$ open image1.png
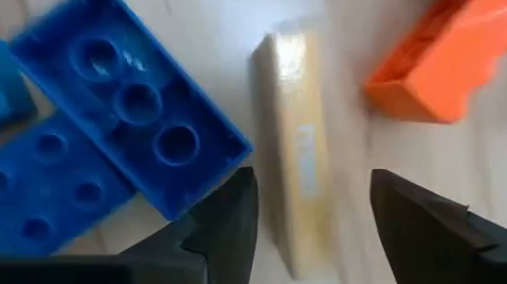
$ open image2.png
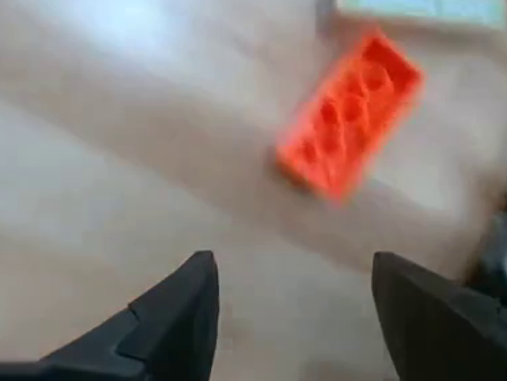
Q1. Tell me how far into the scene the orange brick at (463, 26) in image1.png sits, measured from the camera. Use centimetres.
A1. 10.0

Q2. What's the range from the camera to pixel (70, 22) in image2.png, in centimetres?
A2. 17.3

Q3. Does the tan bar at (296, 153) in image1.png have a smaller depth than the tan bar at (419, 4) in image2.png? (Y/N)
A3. Y

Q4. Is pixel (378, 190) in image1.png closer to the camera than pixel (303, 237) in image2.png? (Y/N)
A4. Y

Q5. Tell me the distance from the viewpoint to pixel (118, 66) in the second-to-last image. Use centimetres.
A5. 10.0

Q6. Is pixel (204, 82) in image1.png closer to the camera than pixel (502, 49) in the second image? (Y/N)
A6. Y

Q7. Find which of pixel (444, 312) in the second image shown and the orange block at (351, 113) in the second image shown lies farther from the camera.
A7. orange block at (351, 113) in the second image shown

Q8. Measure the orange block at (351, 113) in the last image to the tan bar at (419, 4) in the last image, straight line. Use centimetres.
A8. 5.7

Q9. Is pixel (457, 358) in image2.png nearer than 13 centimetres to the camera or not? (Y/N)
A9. Y

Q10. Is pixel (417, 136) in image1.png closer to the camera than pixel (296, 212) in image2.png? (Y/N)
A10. Y

